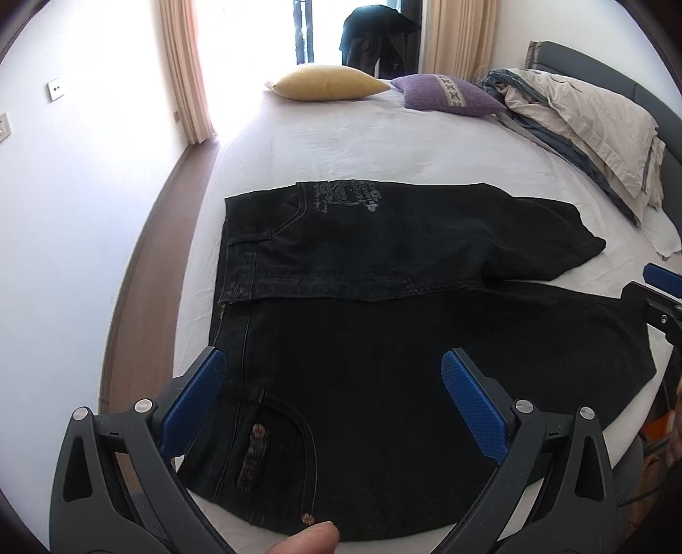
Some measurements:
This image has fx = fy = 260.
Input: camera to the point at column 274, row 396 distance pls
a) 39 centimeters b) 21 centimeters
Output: b)
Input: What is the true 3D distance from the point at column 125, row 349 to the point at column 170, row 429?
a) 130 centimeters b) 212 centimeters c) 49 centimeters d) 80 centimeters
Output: a)
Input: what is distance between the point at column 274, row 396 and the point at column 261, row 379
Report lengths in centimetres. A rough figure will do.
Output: 2 centimeters.
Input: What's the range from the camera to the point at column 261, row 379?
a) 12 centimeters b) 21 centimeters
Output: b)
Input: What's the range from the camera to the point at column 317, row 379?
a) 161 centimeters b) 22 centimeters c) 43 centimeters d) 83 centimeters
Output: b)
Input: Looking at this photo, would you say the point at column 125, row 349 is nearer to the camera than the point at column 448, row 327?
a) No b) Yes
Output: a)
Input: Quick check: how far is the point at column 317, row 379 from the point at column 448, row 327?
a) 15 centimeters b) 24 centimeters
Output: a)
